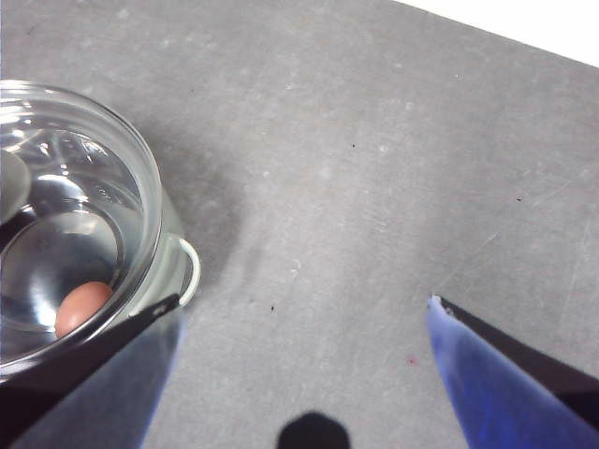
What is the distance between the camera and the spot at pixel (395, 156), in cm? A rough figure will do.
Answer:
about 55 centimeters
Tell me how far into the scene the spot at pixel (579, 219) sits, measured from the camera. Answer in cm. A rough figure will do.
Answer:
about 54 centimeters
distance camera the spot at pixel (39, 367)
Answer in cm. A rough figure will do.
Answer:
about 8 centimeters
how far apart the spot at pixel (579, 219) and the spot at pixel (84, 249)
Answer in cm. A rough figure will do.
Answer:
about 59 centimeters
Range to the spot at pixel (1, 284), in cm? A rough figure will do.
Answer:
about 41 centimeters
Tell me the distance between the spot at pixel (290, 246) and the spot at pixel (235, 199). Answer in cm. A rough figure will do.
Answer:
about 9 centimeters
